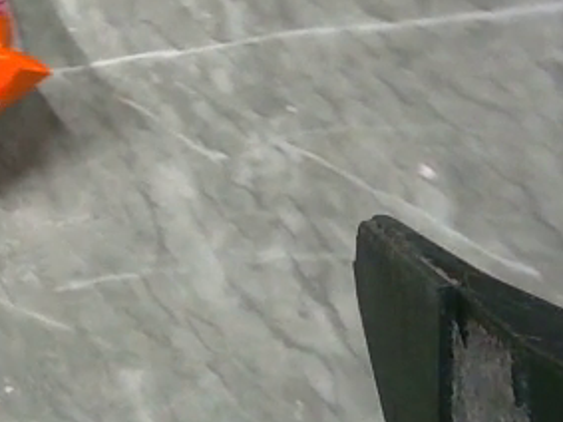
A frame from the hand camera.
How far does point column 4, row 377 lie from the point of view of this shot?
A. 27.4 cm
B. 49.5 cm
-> A. 27.4 cm
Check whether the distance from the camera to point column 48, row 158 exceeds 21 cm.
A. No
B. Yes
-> B. Yes
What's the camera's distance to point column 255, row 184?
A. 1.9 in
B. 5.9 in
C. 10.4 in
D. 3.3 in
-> C. 10.4 in
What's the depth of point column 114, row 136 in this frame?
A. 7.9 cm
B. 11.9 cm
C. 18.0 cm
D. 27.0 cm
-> D. 27.0 cm
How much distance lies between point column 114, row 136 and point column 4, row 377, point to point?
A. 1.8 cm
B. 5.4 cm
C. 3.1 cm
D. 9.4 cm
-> D. 9.4 cm
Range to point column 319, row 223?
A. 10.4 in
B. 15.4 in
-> A. 10.4 in
